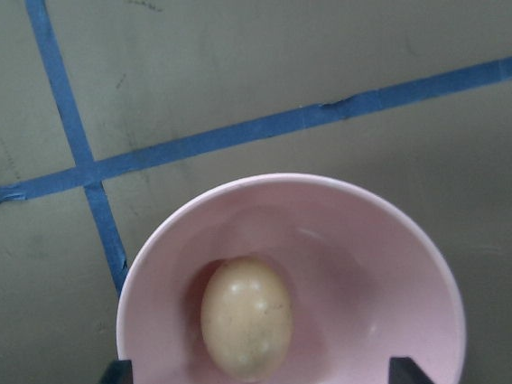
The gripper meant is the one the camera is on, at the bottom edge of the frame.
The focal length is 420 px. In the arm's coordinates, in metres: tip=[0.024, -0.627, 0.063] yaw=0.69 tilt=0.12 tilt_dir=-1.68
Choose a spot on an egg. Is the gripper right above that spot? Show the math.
Egg: at (246, 306)
Going straight down, the gripper lands at: (258, 338)
Gap right in the image ≈ -0.006 m
Gap up in the image ≈ 0.014 m
Image right, in the arm's axes = (cos(yaw), sin(yaw)) = (cos(0.69), sin(0.69)) = (0.771, 0.637)
Image up, in the arm's axes = (-sin(yaw), cos(yaw)) = (-0.637, 0.771)
Move = gap right * image right + gap up * image up = -0.006 * (0.771, 0.637) + 0.014 * (-0.637, 0.771) = (-0.014, 0.007) m
Goal = tip + move = (0.024, -0.627) + (-0.014, 0.007) = (0.010, -0.620) m
Length of the move = sqrt((-0.014)^2 + 0.007^2) = 0.016 m
Lined up (within 0.02 m)? 0.016 < 0.02, so yes
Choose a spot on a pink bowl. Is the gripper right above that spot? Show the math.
Pink bowl: at (377, 297)
Going straight down, the gripper lands at: (258, 338)
Gap right in the image ≈ 0.054 m
Gap up in the image ≈ 0.014 m
Image right, in the arm's axes = (cos(yaw), sin(yaw)) = (cos(0.69), sin(0.69)) = (0.771, 0.637)
Image up, in the arm's axes = (-sin(yaw), cos(yaw)) = (-0.637, 0.771)
Move = gap right * image right + gap up * image up = 0.054 * (0.771, 0.637) + 0.014 * (-0.637, 0.771) = (0.033, 0.045) m
Goal = tip + move = (0.024, -0.627) + (0.033, 0.045) = (0.057, -0.582) m
Length of the move = sqrt(0.033^2 + 0.045^2) = 0.056 m
Lined up (within 0.02 m)? 0.056 >= 0.02, so no
